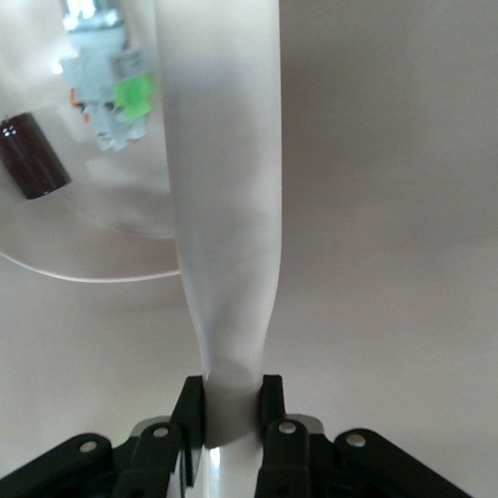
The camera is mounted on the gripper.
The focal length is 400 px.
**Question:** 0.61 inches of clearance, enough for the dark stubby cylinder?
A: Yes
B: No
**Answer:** B

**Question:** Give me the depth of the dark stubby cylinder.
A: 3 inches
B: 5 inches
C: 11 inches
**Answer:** C

